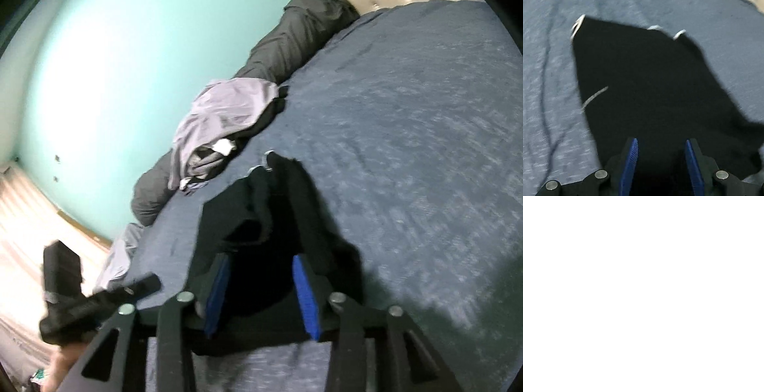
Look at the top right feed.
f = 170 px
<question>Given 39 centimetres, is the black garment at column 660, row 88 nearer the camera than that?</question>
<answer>Yes.</answer>
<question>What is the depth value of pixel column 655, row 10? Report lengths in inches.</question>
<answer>16.5 inches.</answer>
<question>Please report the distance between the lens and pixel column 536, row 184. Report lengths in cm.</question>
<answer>15.9 centimetres.</answer>
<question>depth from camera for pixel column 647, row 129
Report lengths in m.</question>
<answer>0.202 metres.</answer>
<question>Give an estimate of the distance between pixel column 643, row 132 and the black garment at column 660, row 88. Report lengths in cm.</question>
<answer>7.2 centimetres.</answer>
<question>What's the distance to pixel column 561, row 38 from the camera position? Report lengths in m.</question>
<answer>0.280 metres.</answer>
